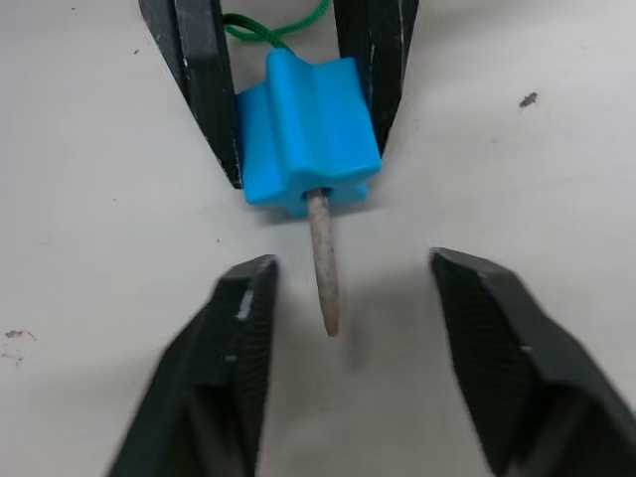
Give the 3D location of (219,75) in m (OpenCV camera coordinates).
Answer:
(-0.022, -0.036, 0.086)

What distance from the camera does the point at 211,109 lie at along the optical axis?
8.9 centimetres

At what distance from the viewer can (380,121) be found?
9.4cm

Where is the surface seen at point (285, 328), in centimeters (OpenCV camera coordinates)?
(-0.8, 2.3, 9.8)

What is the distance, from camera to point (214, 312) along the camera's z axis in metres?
0.074

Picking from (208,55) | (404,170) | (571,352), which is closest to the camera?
(571,352)

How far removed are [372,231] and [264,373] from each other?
45 millimetres

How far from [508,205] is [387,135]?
0.040 meters

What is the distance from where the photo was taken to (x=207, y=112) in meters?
0.089

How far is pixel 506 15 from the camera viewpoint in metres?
0.124

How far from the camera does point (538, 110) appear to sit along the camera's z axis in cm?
11.5

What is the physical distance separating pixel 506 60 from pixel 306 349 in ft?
0.347

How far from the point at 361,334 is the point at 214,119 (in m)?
0.063

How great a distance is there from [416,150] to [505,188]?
2.7 centimetres

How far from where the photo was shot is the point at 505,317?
67 mm

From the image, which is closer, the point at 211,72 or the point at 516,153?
the point at 211,72

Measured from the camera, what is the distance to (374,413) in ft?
0.293

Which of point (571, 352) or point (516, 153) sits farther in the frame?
point (516, 153)

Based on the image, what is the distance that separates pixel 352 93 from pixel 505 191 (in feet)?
0.167

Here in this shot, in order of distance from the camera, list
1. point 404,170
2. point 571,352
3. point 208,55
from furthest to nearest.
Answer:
point 404,170 → point 208,55 → point 571,352

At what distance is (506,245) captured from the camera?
0.102 m

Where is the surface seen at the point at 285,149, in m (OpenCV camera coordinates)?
(-0.007, -0.019, 0.085)

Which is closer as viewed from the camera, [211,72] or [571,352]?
[571,352]
